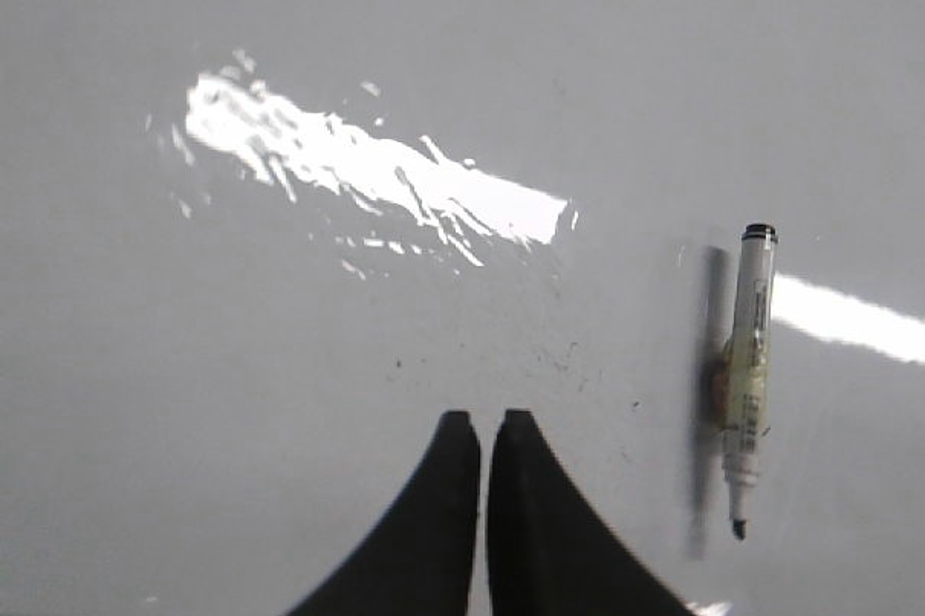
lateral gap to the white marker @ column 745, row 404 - Right 11 cm
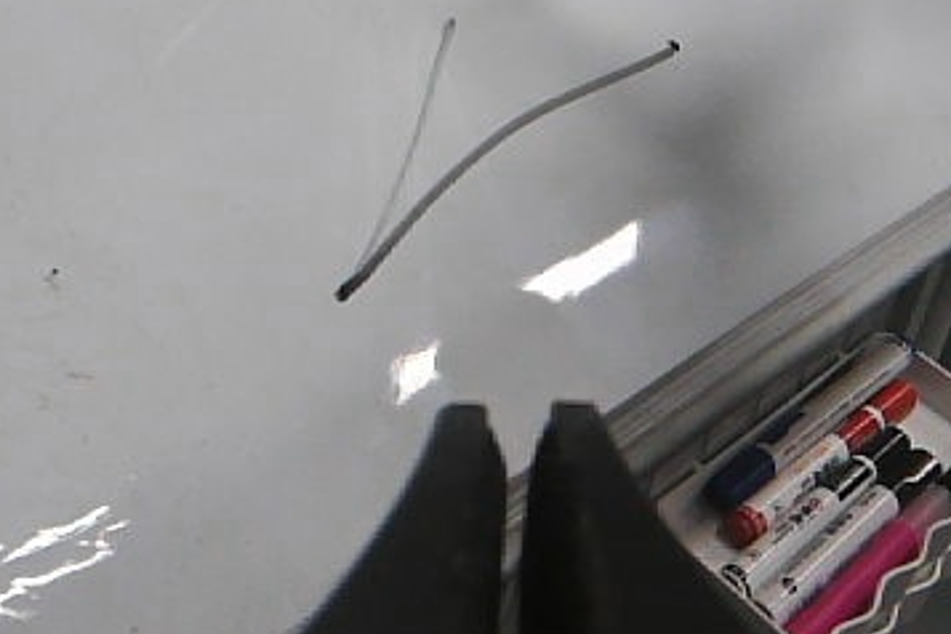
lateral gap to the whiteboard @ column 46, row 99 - Left 10 cm
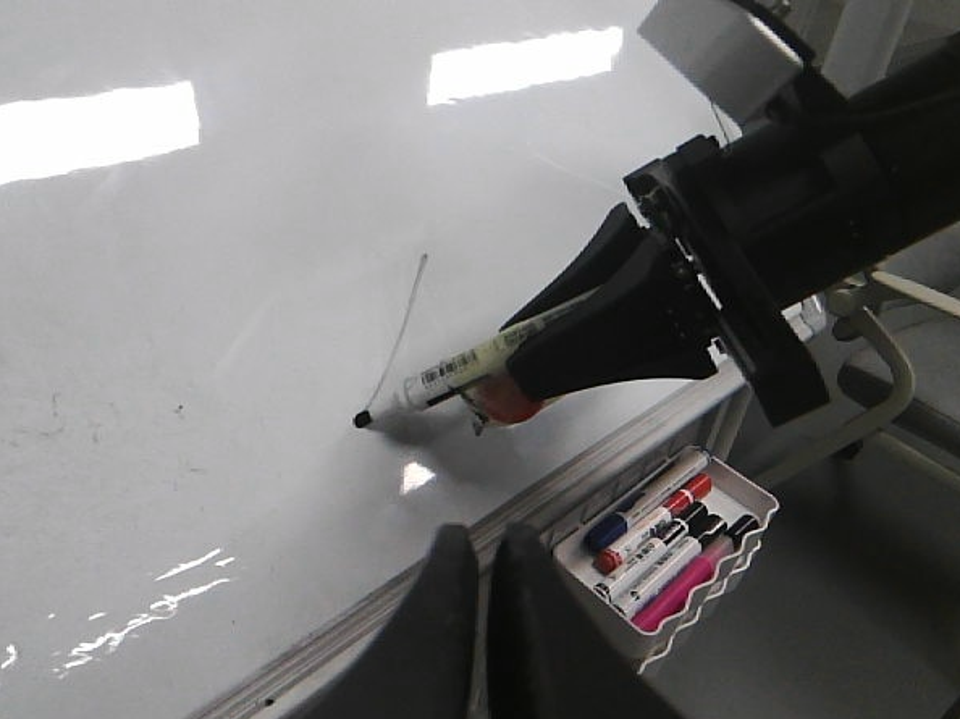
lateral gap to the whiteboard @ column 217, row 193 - Left 10 cm
